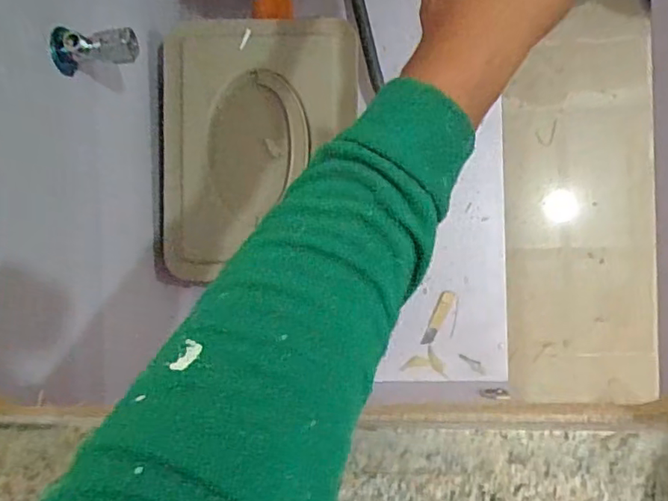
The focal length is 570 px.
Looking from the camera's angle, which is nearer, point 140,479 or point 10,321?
point 140,479

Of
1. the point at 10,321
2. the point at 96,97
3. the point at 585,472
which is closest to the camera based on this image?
the point at 585,472

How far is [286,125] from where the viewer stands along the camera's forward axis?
746mm

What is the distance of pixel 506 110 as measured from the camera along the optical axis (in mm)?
1104

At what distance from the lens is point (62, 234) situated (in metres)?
0.57

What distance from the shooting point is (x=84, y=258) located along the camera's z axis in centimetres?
60.6

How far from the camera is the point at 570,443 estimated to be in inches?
10.90

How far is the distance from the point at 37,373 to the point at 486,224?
0.73m

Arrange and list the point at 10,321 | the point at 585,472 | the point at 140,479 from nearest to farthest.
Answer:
the point at 140,479, the point at 585,472, the point at 10,321

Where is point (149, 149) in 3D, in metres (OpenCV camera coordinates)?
(-0.242, -0.132, 0.743)

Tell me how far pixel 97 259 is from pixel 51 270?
85mm

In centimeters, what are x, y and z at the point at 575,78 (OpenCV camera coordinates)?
(44.3, -31.4, 104.0)

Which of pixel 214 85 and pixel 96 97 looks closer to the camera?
pixel 96 97

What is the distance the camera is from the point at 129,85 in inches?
27.07

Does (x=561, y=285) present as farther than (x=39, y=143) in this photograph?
Yes

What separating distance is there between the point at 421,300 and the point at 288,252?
0.80 metres

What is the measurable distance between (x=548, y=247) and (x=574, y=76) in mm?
319

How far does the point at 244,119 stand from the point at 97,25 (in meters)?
0.21

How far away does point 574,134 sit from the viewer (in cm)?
106.3

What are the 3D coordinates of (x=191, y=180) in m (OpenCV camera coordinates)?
(-0.194, -0.095, 0.774)

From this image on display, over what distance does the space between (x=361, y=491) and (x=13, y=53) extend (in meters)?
0.46

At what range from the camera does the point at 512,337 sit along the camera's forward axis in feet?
3.66

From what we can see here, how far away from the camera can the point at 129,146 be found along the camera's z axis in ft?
2.28
